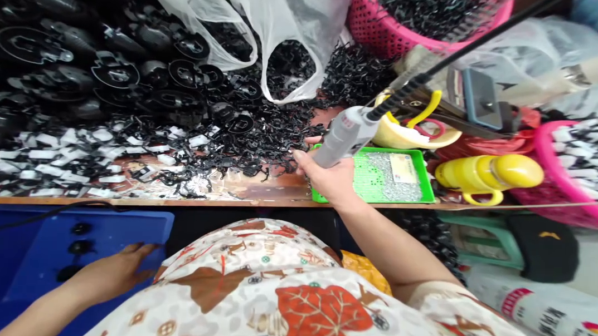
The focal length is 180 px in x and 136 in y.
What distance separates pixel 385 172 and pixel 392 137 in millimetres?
106

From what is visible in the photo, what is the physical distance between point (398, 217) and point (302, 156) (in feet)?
2.721

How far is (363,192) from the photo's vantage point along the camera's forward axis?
38.2cm

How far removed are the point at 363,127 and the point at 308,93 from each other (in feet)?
0.793

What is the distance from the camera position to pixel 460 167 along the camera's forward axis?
40.0 cm

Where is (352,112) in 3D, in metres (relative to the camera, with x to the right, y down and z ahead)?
(0.046, -0.064, 0.157)

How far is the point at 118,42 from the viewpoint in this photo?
208mm

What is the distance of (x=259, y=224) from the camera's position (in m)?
0.339

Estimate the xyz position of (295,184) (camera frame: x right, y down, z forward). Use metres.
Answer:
(-0.010, 0.044, 0.360)

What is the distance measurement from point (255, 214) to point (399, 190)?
36.9 cm

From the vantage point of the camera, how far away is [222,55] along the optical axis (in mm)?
284

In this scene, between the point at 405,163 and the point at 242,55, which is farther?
the point at 405,163

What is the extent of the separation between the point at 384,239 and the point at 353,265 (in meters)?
0.382

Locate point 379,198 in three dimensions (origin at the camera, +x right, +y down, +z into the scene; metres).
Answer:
(0.163, 0.085, 0.386)

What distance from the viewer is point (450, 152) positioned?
0.451 meters

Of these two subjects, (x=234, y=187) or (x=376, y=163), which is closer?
(x=234, y=187)

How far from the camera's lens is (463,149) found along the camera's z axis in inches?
17.00

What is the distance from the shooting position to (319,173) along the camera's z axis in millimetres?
239

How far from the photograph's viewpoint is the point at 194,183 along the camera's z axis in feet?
1.002

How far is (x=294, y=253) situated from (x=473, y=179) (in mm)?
399
